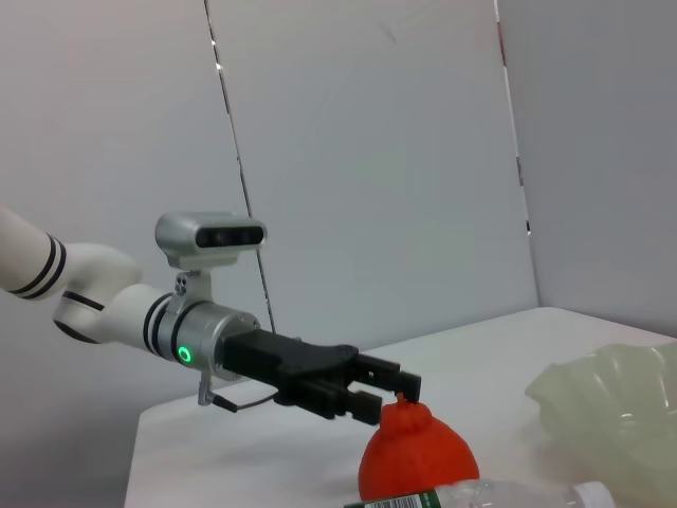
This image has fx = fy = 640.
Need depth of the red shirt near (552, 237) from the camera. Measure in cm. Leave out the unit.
not visible
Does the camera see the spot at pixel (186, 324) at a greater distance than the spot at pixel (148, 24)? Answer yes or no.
no
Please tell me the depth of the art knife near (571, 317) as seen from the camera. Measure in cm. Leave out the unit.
art knife not visible
